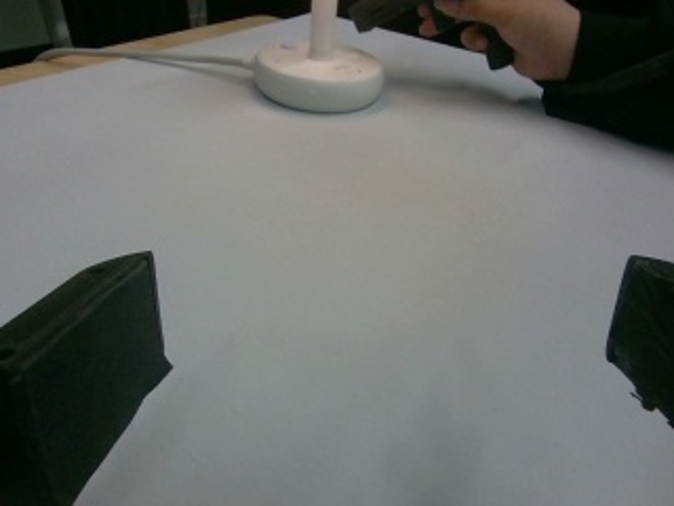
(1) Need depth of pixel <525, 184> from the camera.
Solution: 32.8 centimeters
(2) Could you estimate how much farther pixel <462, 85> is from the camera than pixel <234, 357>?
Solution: 29.1 centimeters
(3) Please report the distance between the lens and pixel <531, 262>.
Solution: 25.8 centimeters
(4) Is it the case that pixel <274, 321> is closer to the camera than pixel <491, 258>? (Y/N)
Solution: Y
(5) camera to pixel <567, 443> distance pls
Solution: 17.3 centimeters
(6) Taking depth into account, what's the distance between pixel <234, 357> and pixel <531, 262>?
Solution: 17.2 centimeters
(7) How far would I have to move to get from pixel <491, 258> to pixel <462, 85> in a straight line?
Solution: 29.1 centimeters
